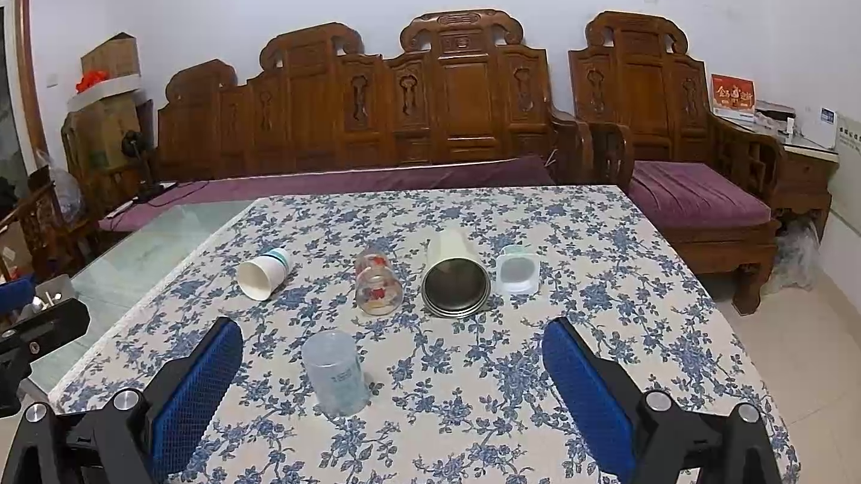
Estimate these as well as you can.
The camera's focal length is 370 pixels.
If depth keying removed only the more distant of the small white cup at (258, 276) and the translucent plastic cup at (328, 355), would the translucent plastic cup at (328, 355) disappear from the picture? Answer: no
Starting from the middle of the photo, should the arm slide left or right to avoid the small white cup at (258, 276)? Answer: right
